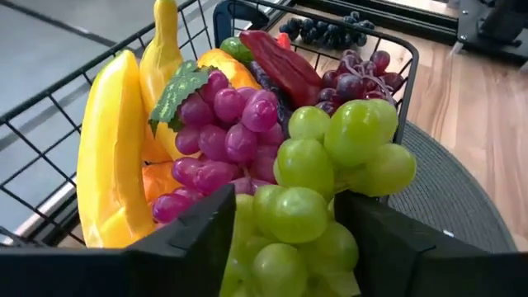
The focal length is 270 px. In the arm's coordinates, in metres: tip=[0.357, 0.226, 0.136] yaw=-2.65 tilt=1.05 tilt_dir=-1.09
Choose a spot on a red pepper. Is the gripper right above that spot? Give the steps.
Red pepper: pixel (290, 71)
Where the gripper would land: (290, 197)
Error right in the picture ≈ 0.011 m
Error up in the picture ≈ 0.136 m
Picture right, in the arm's axes = (cos(yaw), sin(yaw)) = (cos(-2.65), sin(-2.65)) = (-0.882, -0.472)
Picture up, in the arm's axes = (-sin(yaw), cos(yaw)) = (0.472, -0.882)
Move = error right × picture right + error up × picture up = 0.011 × (-0.882, -0.472) + 0.136 × (0.472, -0.882) = (0.054, -0.125) m
Goal = tip + move = (0.357, 0.226) + (0.054, -0.125) = (0.411, 0.101) m
Distance to move = √(0.054² + (-0.125)²) = 0.136 m
Lined up (within 0.02 m)? 0.136 ≥ 0.02, so no
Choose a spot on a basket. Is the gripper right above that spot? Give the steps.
Basket: pixel (48, 226)
Where the gripper would land: (290, 197)
Error right in the picture ≈ -0.202 m
Error up in the picture ≈ 0.045 m (as if seen from straight overhead; perspective puts the point's pixel below the landing spot)
Picture right, in the arm's axes = (cos(yaw), sin(yaw)) = (cos(-2.65), sin(-2.65)) = (-0.882, -0.472)
Picture up, in the arm's axes = (-sin(yaw), cos(yaw)) = (0.472, -0.882)
Move = error right × picture right + error up × picture up = -0.202 × (-0.882, -0.472) + 0.045 × (0.472, -0.882) = (0.199, 0.056) m
Goal = tip + move = (0.357, 0.226) + (0.199, 0.056) = (0.556, 0.282) m
Distance to move = √(0.199² + 0.056²) = 0.207 m
Lined up (within 0.02 m)? 0.207 ≥ 0.02, so no
